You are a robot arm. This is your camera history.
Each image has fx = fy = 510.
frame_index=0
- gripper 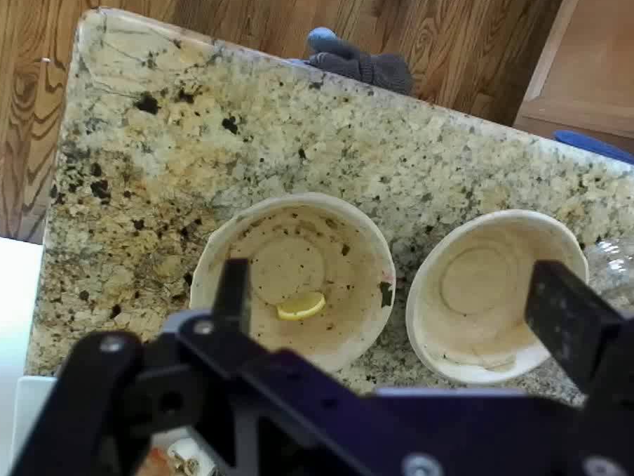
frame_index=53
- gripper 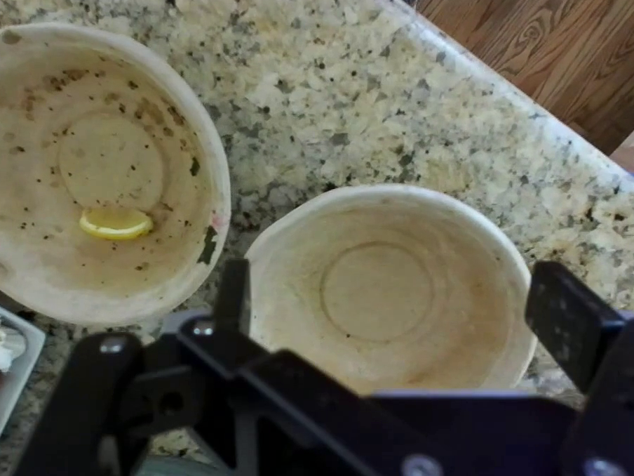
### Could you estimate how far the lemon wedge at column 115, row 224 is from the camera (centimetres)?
39.2

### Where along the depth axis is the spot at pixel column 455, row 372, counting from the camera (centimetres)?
40.7

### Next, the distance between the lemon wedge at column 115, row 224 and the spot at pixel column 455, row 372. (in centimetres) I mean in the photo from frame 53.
28.7

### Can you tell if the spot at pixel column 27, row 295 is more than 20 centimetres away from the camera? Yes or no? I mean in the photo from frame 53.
yes

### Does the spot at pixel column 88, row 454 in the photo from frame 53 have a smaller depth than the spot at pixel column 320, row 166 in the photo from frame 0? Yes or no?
yes

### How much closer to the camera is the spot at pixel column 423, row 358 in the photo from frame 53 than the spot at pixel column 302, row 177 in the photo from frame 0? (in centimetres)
11.6

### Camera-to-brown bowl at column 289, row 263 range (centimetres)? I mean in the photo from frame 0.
56.1

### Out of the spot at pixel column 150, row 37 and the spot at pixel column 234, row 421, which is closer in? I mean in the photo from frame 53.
spot at pixel column 234, row 421

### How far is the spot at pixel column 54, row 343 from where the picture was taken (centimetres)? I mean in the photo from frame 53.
45.7

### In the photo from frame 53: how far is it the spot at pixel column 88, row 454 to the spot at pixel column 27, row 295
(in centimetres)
34.2

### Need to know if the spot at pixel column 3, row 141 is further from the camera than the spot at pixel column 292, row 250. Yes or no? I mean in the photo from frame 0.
yes

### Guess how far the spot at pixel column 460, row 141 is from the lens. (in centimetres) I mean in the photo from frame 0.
56.0

